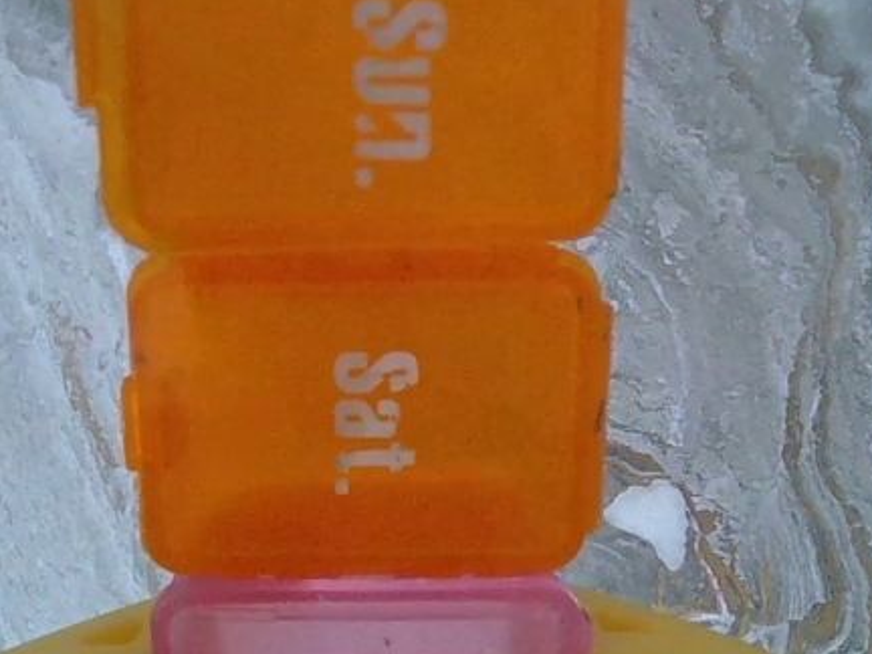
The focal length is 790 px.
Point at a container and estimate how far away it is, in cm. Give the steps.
Location: (362, 416)
Edges: (128, 413), (604, 408)
Size in the image = √((604 − 128)² + (413 − 408)²) = 476 px
Physical size ≈ 4.0 cm
Distance from the camera = focal length × physical size ÷ size in the image = 790 × 4.0 ÷ 476 = 6.6 cm
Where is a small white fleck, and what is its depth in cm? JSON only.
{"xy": [644, 525], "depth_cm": 19.6}
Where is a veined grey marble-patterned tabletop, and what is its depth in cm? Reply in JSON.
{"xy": [836, 253], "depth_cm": 17.9}
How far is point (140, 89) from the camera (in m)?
0.062
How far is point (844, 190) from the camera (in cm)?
17.9
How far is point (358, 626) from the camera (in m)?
0.069
